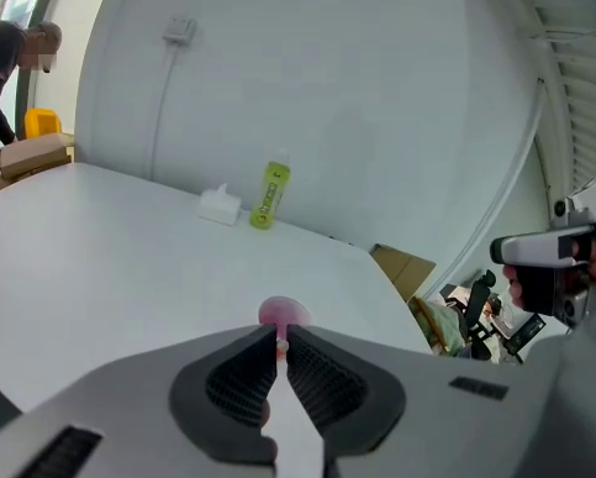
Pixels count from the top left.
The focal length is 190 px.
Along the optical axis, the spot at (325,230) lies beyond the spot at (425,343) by 42.1 cm.
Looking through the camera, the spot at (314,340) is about 8.7 cm away.
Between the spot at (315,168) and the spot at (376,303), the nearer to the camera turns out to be the spot at (376,303).
